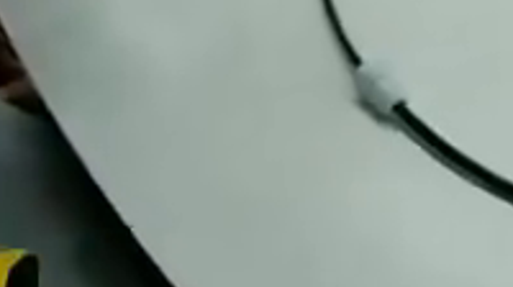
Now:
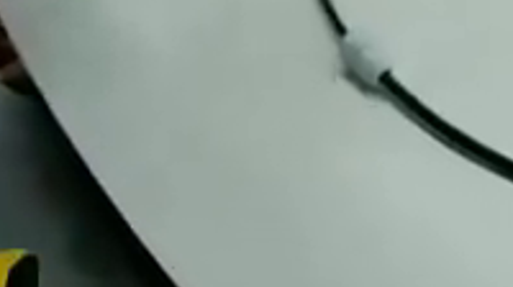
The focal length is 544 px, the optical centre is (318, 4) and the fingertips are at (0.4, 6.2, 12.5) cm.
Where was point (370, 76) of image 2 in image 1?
[384, 105]
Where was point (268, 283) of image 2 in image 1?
out of view
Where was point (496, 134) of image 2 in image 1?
[506, 163]
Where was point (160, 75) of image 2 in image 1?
[171, 98]
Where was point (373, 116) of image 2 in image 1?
[385, 144]
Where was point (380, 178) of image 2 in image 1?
[389, 203]
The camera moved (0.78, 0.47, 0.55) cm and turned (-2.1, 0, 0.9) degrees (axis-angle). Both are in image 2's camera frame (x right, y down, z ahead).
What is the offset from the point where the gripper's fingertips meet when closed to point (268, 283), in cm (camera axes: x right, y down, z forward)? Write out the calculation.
In image 1: out of view, so can't triangulate
Depth by eye: about 22.2 cm
Right of the camera: about -2.3 cm
Down from the camera: about 12.6 cm
From the fingertips = (right, down, depth) - fingertips = (-2.3, 12.6, 22.2) - (0.4, 6.2, 12.5) = (-2.7, 6.4, 9.7) cm
Between the fingers? no
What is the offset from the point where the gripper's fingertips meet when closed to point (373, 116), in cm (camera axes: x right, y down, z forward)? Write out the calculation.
In image 1: (385, 144)
Lens distortion: too large to triangulate
Depth by eye: about 27.6 cm
Right of the camera = (x - centre x) * depth / focal length = (373 - 318) * 27.6 / 544 = 2.8 cm
Down from the camera = (y - centre y) * depth / focal length = (116 - 4) * 27.6 / 544 = 5.7 cm
From the fingertips = (right, down, depth) - fingertips = (2.8, 5.7, 27.6) - (0.4, 6.2, 12.5) = (2.4, -0.5, 15.1) cm
Between the fingers? no
